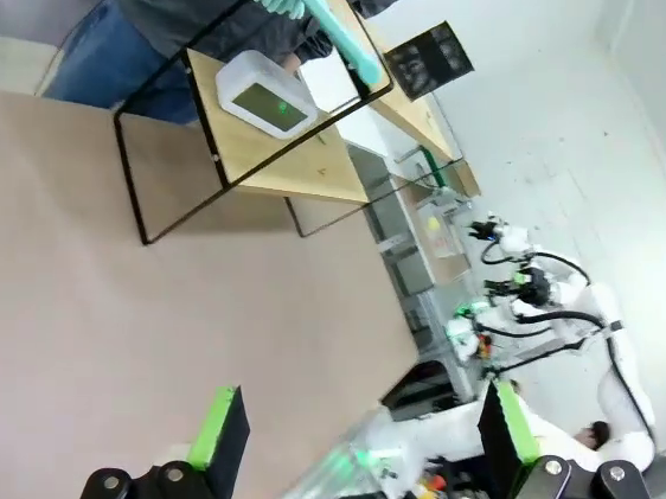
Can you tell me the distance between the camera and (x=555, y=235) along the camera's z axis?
3253mm

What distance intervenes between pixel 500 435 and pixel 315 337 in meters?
0.678

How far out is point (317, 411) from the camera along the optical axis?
2.249 feet

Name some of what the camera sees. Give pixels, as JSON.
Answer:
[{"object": "shelf", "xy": [281, 157]}]

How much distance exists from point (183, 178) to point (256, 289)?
212 mm

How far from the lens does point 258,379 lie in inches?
23.69

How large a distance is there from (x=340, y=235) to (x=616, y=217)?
9.914 ft

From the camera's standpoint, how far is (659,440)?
108.10 inches

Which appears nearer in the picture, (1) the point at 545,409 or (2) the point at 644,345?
(2) the point at 644,345

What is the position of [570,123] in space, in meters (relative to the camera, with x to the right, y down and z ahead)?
(1.981, -1.075, 3.132)

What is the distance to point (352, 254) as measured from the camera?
1053mm

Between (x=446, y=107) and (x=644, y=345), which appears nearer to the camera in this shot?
(x=644, y=345)

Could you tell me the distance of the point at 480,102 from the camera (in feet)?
11.450

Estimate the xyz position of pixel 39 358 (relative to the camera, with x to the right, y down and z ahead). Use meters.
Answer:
(-0.287, 0.103, 0.343)

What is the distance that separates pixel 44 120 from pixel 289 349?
1.662 ft

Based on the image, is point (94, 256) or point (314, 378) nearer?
point (94, 256)

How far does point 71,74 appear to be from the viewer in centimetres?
76.1

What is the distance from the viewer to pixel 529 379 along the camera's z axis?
332.4 centimetres
